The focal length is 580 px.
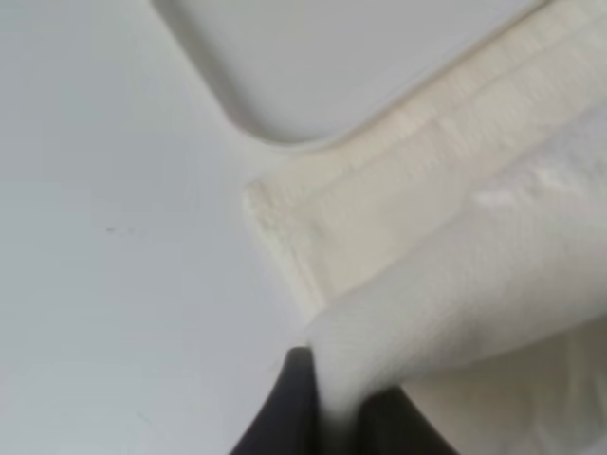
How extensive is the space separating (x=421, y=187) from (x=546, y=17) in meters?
0.08

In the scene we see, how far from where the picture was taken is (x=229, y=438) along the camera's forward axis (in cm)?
20.4

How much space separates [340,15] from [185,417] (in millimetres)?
168

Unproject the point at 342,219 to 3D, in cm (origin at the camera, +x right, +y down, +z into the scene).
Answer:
(1.5, -0.2, 21.5)

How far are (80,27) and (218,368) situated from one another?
0.558 ft

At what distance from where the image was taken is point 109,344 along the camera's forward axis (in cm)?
22.5

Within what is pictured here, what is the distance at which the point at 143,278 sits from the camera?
0.23 m

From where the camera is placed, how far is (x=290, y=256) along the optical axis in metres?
0.22

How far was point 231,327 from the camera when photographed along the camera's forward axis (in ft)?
0.70

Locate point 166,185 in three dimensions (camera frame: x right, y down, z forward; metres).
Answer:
(-0.056, -0.016, 0.237)

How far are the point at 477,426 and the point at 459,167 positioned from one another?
0.09 m

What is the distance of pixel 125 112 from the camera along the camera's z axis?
0.25 metres

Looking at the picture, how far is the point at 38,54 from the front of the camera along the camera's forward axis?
27.0cm

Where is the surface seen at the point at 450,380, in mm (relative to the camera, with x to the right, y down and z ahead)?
(48, 51, 190)

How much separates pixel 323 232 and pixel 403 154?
1.63 inches

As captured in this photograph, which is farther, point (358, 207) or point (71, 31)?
point (71, 31)

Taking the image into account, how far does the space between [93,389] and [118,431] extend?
0.063ft

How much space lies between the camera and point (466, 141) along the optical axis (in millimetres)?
211

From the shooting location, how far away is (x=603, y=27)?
8.26 inches
